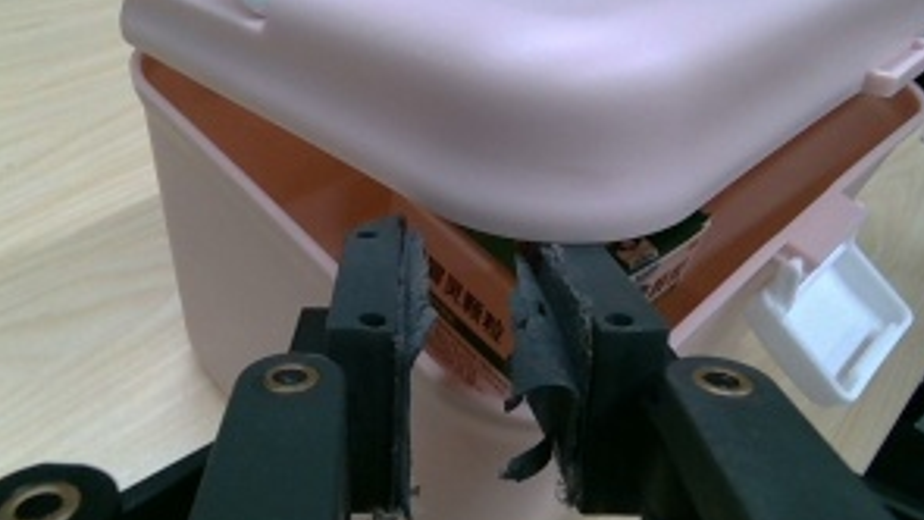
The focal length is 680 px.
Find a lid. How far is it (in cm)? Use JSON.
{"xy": [565, 36], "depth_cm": 10.8}
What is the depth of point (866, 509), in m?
0.053
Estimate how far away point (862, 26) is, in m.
0.153
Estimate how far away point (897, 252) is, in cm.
37.0
